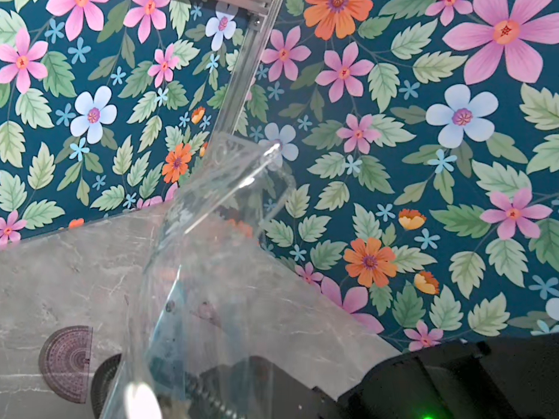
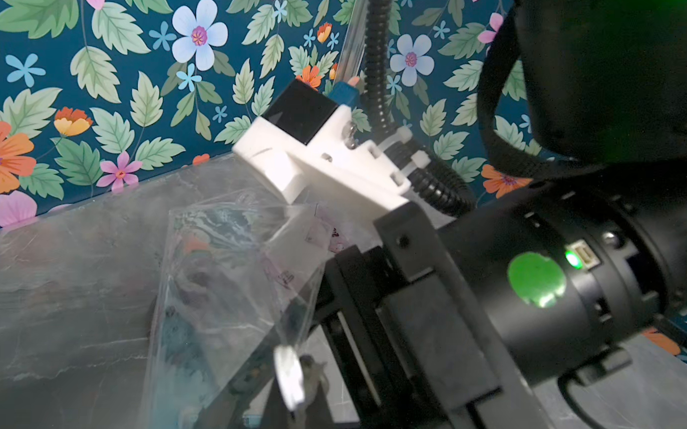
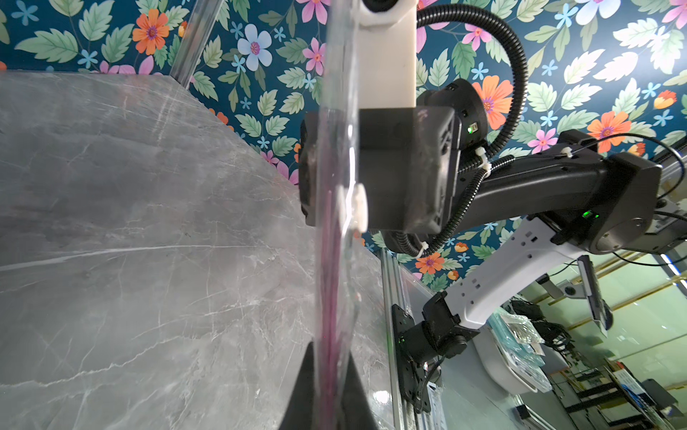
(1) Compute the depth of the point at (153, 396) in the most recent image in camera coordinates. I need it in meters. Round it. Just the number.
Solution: 0.22
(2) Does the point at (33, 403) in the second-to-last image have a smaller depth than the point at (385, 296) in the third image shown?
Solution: yep
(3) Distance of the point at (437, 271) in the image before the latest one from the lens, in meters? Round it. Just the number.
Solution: 0.10
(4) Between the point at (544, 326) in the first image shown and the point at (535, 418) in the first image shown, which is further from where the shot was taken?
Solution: point at (544, 326) in the first image shown
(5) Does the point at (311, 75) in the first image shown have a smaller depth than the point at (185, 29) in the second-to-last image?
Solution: nope
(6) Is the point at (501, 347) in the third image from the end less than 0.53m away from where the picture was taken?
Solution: yep
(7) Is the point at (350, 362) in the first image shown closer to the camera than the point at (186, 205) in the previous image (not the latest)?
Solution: nope
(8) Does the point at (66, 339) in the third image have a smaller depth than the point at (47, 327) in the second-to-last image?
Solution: yep
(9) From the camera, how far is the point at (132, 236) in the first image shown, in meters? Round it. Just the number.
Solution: 0.67
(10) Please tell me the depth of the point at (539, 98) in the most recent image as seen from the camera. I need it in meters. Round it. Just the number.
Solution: 0.56
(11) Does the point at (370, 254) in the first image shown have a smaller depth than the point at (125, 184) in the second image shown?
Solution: nope
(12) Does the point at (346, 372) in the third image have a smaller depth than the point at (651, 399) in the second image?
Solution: yep
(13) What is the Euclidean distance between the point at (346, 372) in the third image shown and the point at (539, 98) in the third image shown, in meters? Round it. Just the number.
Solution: 0.74
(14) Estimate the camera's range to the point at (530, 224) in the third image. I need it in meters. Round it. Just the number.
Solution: 0.34
